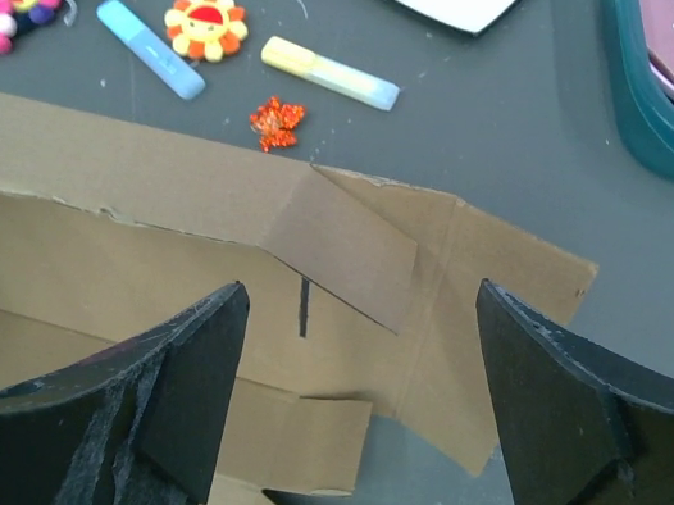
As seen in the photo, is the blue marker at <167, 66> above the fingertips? yes
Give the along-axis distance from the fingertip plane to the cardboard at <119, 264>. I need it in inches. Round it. 3
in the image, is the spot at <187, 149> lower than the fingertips no
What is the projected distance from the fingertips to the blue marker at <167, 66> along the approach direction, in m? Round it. 0.28
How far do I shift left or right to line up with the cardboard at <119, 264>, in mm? left 135
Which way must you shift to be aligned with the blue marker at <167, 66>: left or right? left
